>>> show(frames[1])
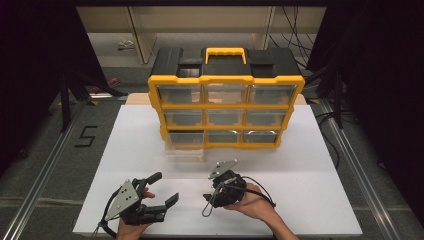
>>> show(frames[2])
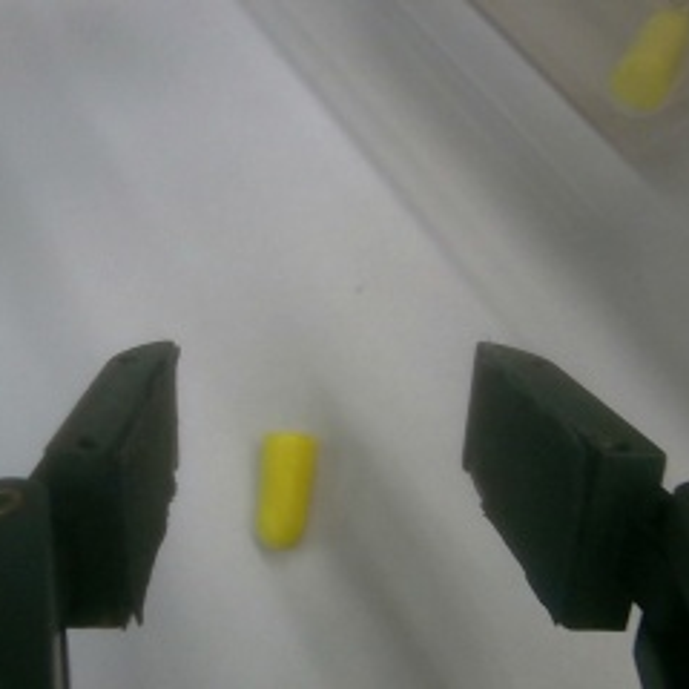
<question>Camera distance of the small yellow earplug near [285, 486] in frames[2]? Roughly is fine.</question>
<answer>That's 13 centimetres.</answer>
